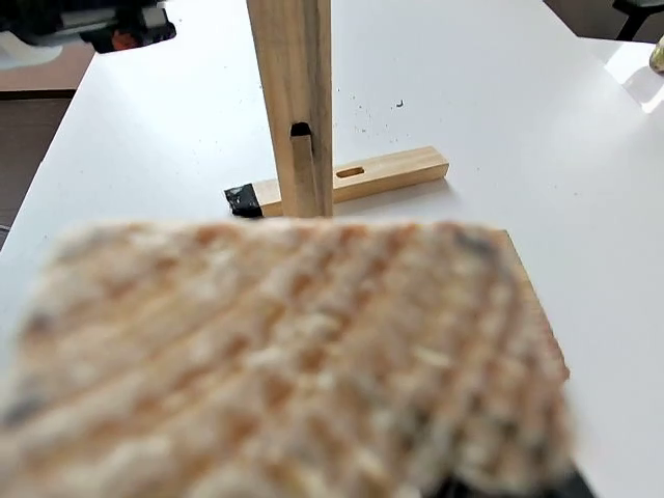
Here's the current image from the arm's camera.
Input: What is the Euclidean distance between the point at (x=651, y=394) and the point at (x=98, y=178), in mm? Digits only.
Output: 535
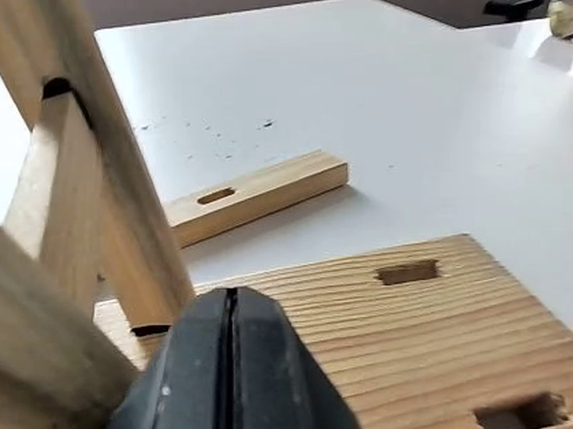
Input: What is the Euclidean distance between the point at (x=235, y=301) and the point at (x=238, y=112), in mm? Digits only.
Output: 403
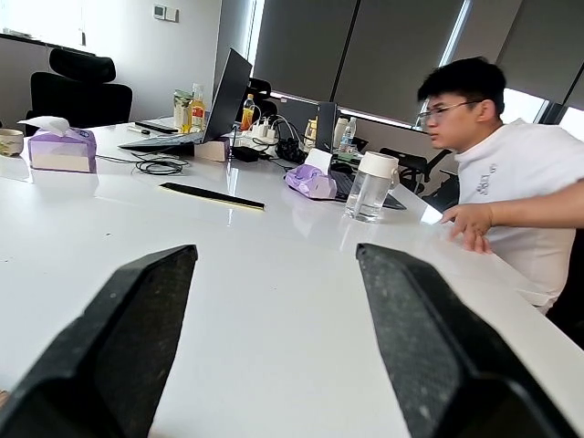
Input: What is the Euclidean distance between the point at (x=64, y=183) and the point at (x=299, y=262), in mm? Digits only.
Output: 442
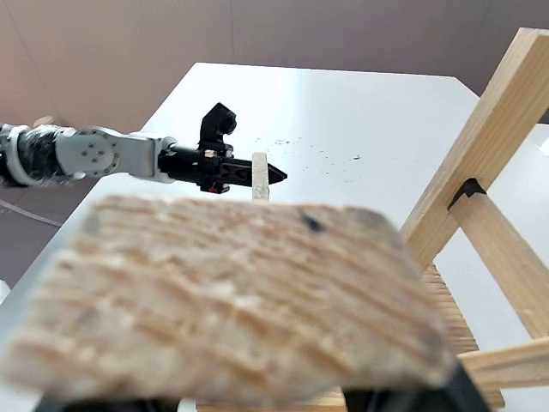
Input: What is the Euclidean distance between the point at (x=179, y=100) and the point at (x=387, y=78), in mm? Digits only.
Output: 529
